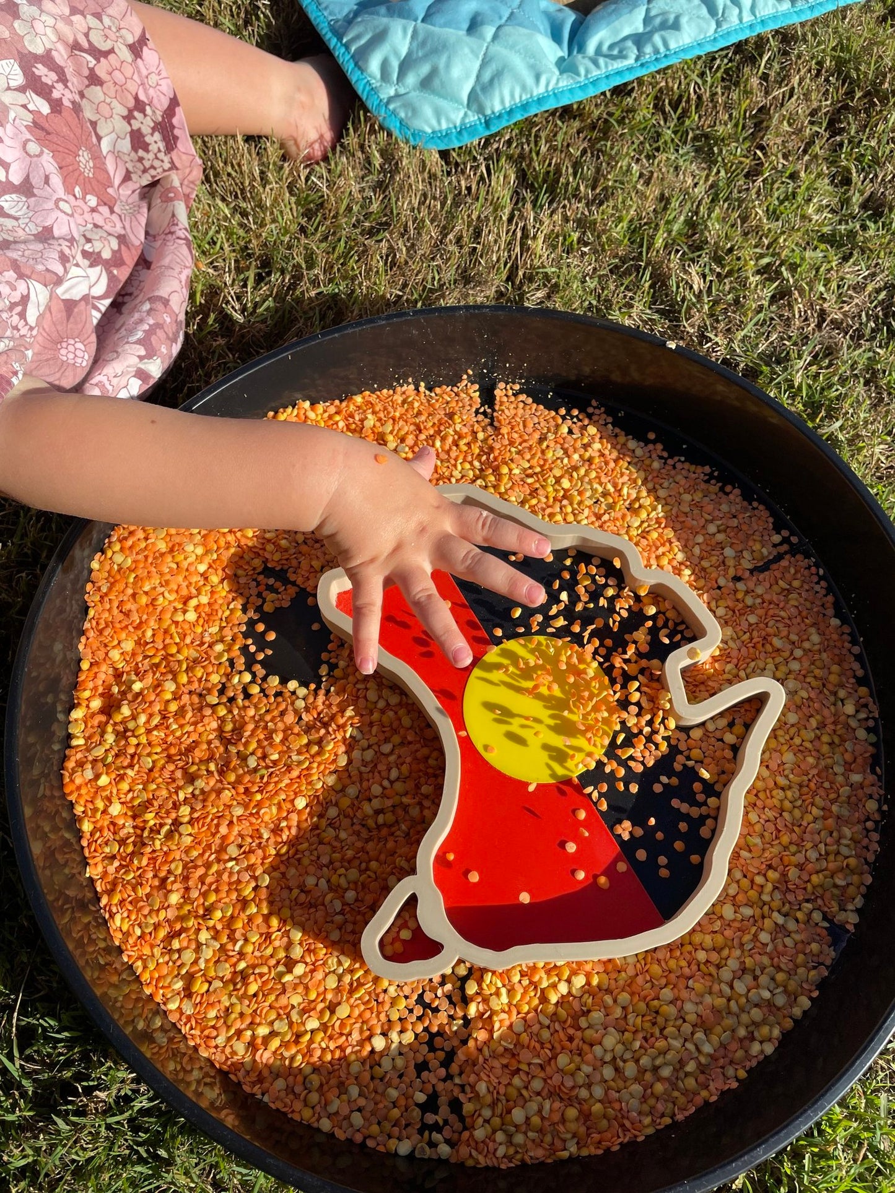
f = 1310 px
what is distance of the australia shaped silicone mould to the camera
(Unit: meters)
0.589m

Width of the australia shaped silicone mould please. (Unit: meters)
0.202m

